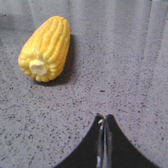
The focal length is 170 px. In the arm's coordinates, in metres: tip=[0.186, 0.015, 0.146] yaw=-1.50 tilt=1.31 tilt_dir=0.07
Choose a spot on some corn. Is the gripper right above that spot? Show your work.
Corn: pixel (45, 47)
Going straight down, the gripper lands at: (105, 158)
Error right in the image ≈ -0.065 m
Error up in the image ≈ 0.103 m
Image right, in the arm's axes = (cos(yaw), sin(yaw)) = (cos(-1.50), sin(-1.50)) = (0.071, -0.997)
Image up, in the arm's axes = (-sin(yaw), cos(yaw)) = (0.997, 0.071)
Move = error right × image right + error up × image up = -0.065 × (0.071, -0.997) + 0.103 × (0.997, 0.071) = (0.098, 0.072) m
Goal = tip + move = (0.186, 0.015) + (0.098, 0.072) = (0.284, 0.087) m
Length of the move = √(0.098² + 0.072²) = 0.122 m
Lined up (within 0.02 m)? 0.122 ≥ 0.02, so no
